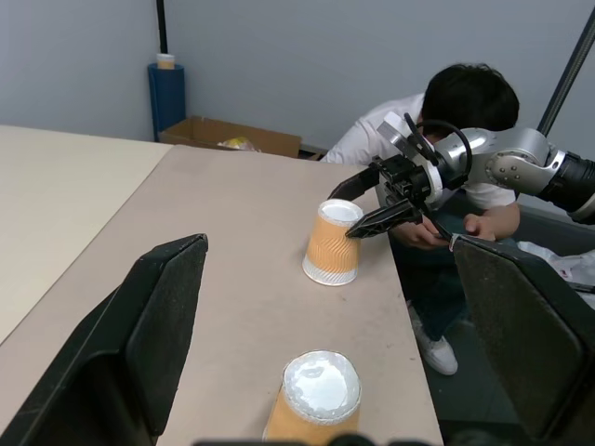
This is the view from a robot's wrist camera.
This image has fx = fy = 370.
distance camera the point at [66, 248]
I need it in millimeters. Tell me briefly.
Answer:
The camera sees the point at [66, 248] at a depth of 433 mm.
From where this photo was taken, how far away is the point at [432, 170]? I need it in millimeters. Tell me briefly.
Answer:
The point at [432, 170] is at a depth of 388 mm.
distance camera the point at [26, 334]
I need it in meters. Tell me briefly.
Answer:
The distance between the lens and the point at [26, 334] is 0.332 m.
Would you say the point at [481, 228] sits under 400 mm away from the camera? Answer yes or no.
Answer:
no
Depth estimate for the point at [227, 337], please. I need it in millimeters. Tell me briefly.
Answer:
The point at [227, 337] appears at a camera distance of 349 mm.
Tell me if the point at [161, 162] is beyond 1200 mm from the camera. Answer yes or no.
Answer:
no
